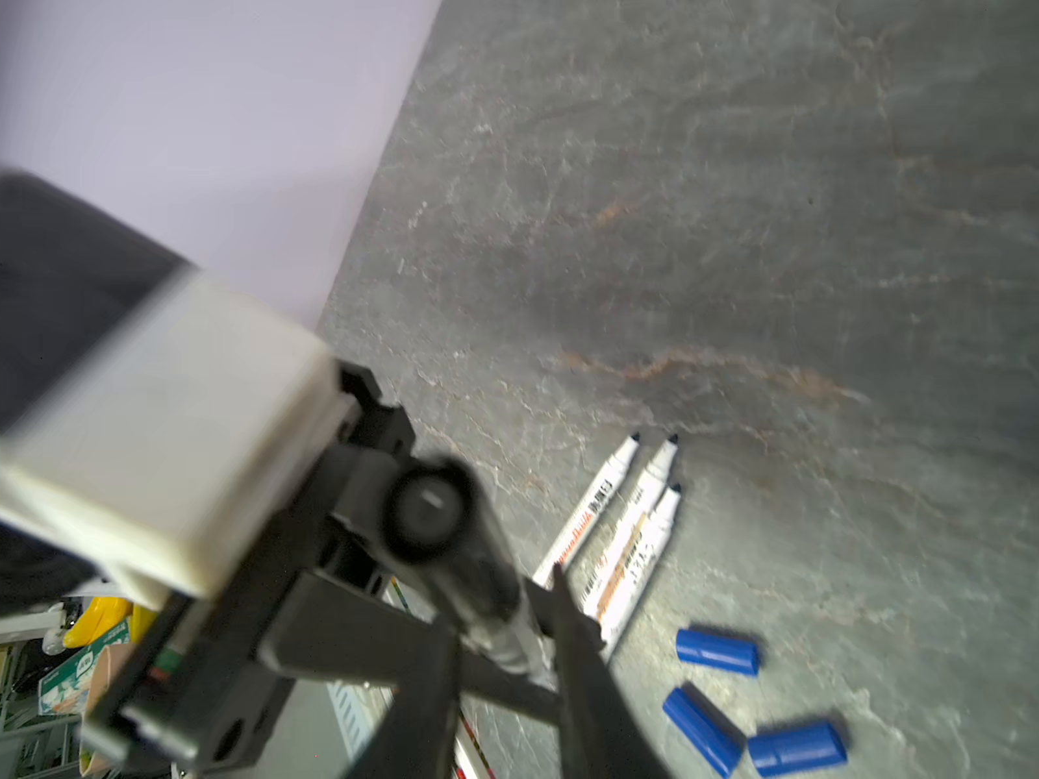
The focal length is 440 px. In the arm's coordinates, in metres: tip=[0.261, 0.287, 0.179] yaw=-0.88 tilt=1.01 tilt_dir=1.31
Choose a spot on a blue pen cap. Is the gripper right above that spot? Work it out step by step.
Blue pen cap: at (723, 653)
Going straight down, the gripper lands at: (737, 562)
Error right in the image ~ -0.008 m
Error up in the image ~ -0.036 m
Image right, in the arm's axes = (cos(yaw), sin(yaw)) = (cos(-0.88), sin(-0.88)) = (0.637, -0.771)
Image up, in the arm's axes = (-sin(yaw), cos(yaw)) = (0.771, 0.637)
Move = error right * image right + error up * image up = -0.008 * (0.637, -0.771) + (-0.036) * (0.771, 0.637) = (-0.033, -0.017) m
New position = tip + move = (0.261, 0.287) + (-0.033, -0.017) = (0.228, 0.270) m
Length of the move = sqrt((-0.033)**2 + (-0.017)**2) = 0.037 m
Lined up (within 0.02 m)? 0.037 >= 0.02, so no
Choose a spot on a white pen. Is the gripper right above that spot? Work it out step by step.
White pen: at (614, 469)
Going straight down, the gripper lands at: (737, 562)
Error right in the image ~ -0.057 m
Error up in the image ~ 0.046 m
Image right, in the arm's axes = (cos(yaw), sin(yaw)) = (cos(-0.88), sin(-0.88)) = (0.637, -0.771)
Image up, in the arm's axes = (-sin(yaw), cos(yaw)) = (0.771, 0.637)
Move = error right * image right + error up * image up = -0.057 * (0.637, -0.771) + 0.046 * (0.771, 0.637) = (-0.001, 0.073) m
New position = tip + move = (0.261, 0.287) + (-0.001, 0.073) = (0.260, 0.360) m
Length of the move = sqrt((-0.001)**2 + 0.073**2) = 0.073 m
Lined up (within 0.02 m)? 0.073 >= 0.02, so no
